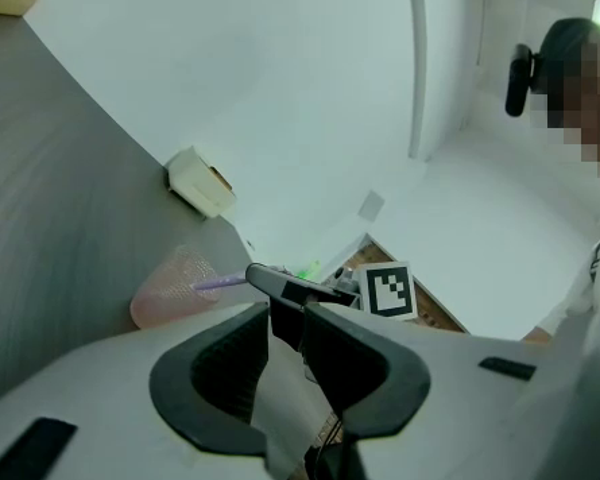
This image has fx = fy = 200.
(1) Tell me the distance from the viewpoint to the surface at <264, 251>. In inches, please. A rough figure will do. Format: JSON
Solution: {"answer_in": 47}
(2) Tell me the distance from the viewpoint to the surface at <375, 212>. In inches, please. A rough figure will do. Format: JSON
Solution: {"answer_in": 60}
(3) Tell me the distance from the viewpoint to the surface at <407, 279>. In inches, please. A rough figure will do. Format: JSON
Solution: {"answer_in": 9}
(4) Tell me the distance from the viewpoint to the surface at <293, 107>. In inches, please. A rough figure will do. Format: JSON
Solution: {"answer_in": 26}
(5) Tell me the distance from the viewpoint to the surface at <233, 228>. In inches, please. A rough figure will do. Format: JSON
Solution: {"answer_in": 36}
(6) Tell me the distance from the viewpoint to the surface at <436, 314>. In inches, please. A rough figure will do. Format: JSON
Solution: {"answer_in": 52}
